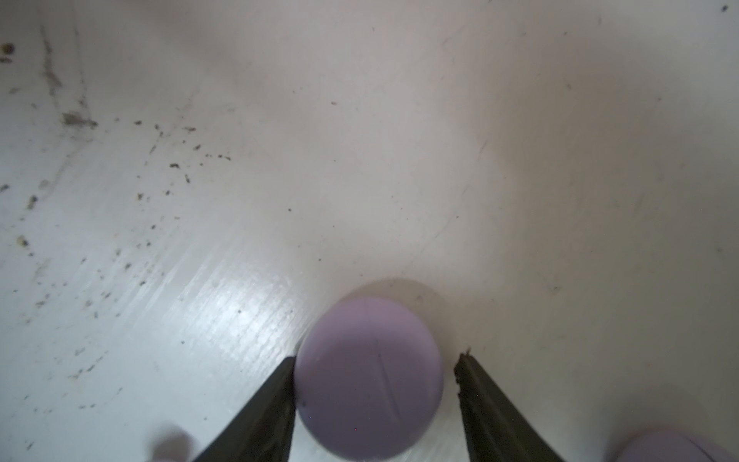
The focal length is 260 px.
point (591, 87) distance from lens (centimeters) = 10
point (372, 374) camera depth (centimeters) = 8
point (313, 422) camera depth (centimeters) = 8
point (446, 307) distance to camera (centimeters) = 10
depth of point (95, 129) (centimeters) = 9
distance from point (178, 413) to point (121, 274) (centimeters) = 5
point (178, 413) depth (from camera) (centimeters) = 10
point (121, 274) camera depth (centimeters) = 9
